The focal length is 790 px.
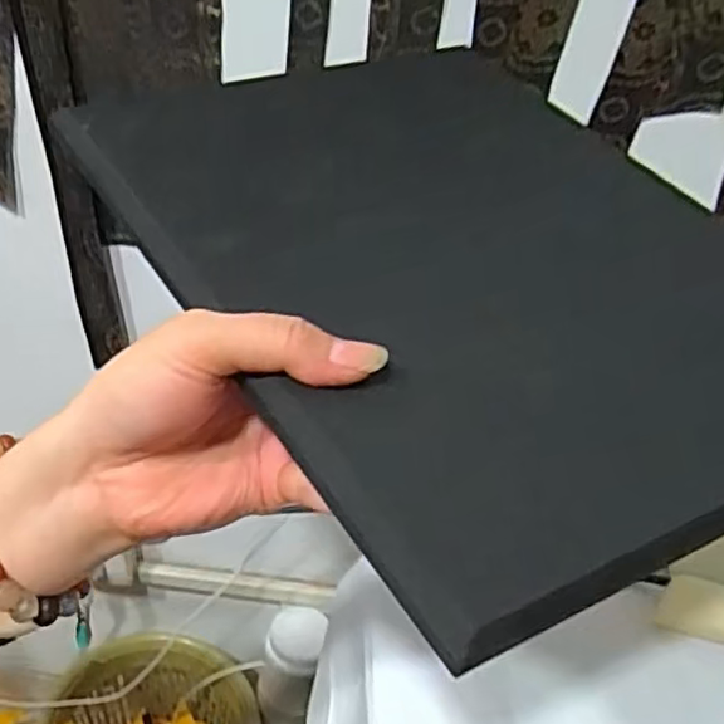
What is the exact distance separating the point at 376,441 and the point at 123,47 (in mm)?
418

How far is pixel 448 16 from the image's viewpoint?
1.787 feet

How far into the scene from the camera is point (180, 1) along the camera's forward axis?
54.0cm

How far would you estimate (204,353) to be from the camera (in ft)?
0.824

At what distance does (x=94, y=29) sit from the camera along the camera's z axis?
54.8cm

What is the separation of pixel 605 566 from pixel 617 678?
0.987ft

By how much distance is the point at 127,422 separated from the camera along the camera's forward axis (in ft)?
0.840

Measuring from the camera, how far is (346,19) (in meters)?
0.542

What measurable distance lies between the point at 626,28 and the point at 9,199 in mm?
443

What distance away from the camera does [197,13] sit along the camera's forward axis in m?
0.542

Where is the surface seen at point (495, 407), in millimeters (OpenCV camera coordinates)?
(43, 18, 284)

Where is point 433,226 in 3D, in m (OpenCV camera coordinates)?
(0.025, -0.052, 0.346)

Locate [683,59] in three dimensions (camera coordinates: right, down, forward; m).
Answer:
(0.188, -0.179, 0.563)

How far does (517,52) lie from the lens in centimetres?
56.1

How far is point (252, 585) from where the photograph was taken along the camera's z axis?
0.881 meters

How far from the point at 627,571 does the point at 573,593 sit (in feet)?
0.069

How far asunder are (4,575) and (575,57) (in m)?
0.470

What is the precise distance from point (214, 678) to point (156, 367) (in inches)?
31.30
